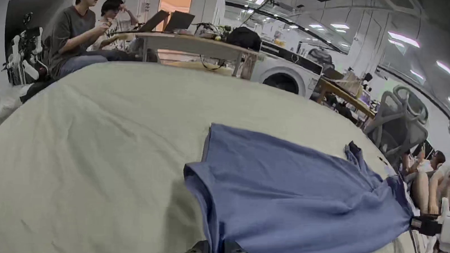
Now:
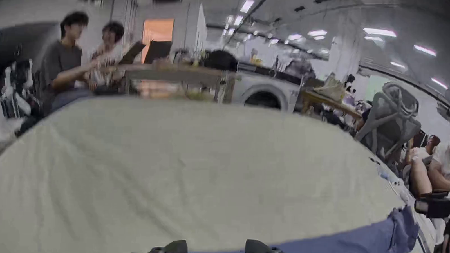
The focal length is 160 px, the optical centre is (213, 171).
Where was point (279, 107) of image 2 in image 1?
[297, 92]
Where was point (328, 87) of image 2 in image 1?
[346, 81]
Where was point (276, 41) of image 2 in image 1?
[296, 26]
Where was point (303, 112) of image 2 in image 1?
[318, 100]
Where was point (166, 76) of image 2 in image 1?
[187, 47]
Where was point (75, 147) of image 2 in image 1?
[97, 105]
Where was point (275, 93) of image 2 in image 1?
[294, 78]
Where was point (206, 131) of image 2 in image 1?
[235, 103]
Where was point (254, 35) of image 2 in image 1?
[274, 18]
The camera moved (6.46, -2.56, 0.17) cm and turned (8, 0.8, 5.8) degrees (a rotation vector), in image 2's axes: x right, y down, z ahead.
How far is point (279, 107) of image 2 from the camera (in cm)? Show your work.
Same point in image 1: (297, 92)
Lens distortion: too large to triangulate
Estimated depth ~ 128.8 cm
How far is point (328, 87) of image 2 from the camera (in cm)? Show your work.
Same point in image 1: (346, 81)
Lens distortion: too large to triangulate
Estimated depth ~ 116.4 cm
